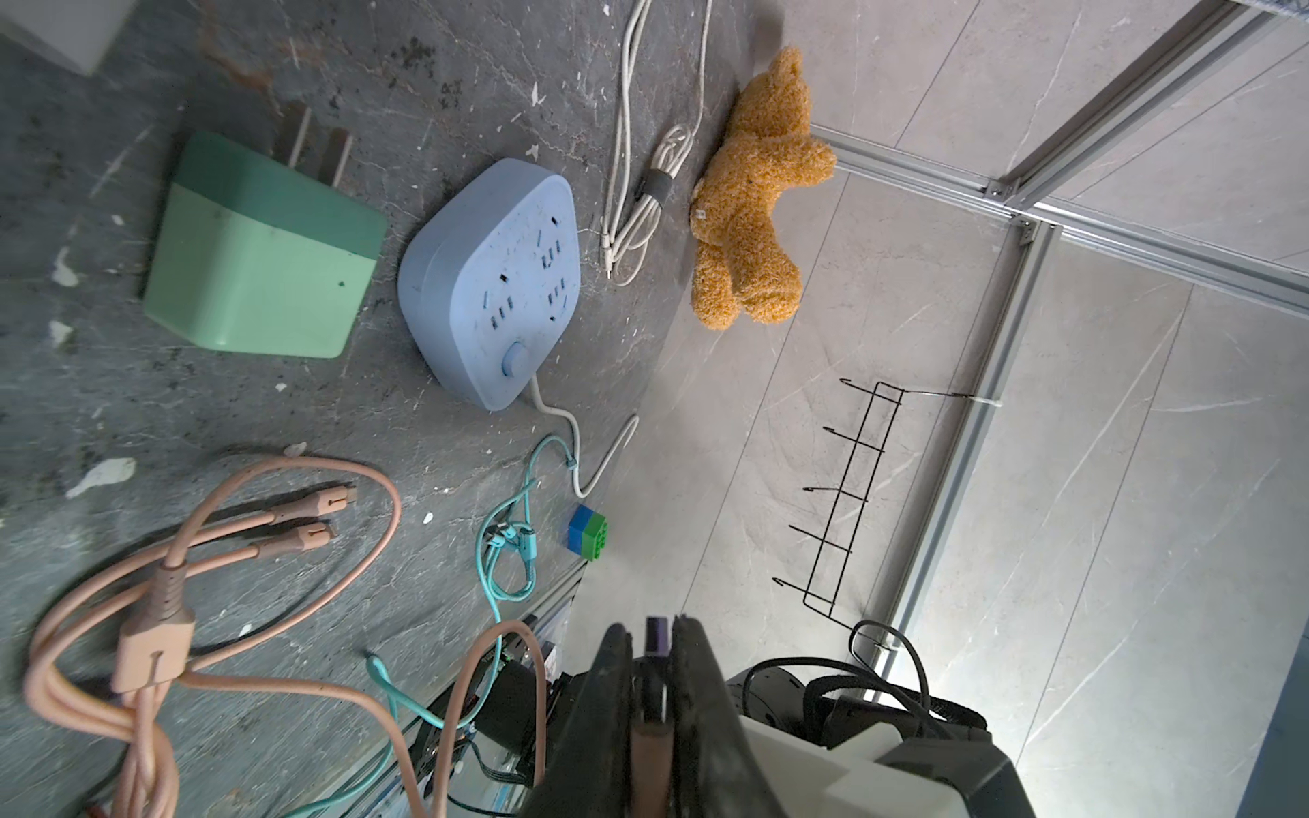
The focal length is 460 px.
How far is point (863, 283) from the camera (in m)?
0.73
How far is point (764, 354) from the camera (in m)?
0.75
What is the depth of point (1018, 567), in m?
0.65
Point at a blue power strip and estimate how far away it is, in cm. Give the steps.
Position in the image: (494, 276)
Endpoints: (435, 375), (555, 172)
Size in pixels = sqrt((555 - 435)**2 + (375 - 172)**2) = 236 px
Actual size ~ 10.3 cm
Depth = focal length * actual size / size in pixels = 460 * 10.3 / 236 = 20.1 cm
